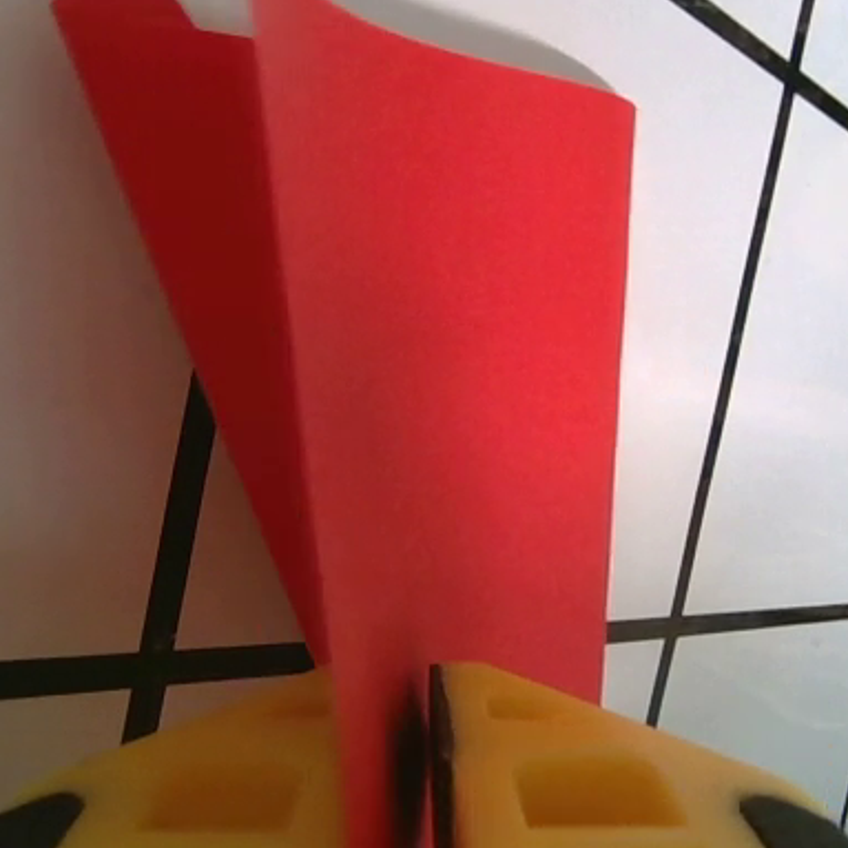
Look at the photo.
Q: Compute the left/right, up/down and forward/back components of the move to the paper at [386, 220], in the hand frame. A rough figure will do.
A: left by 0 cm, then up by 5 cm, then forward by 2 cm
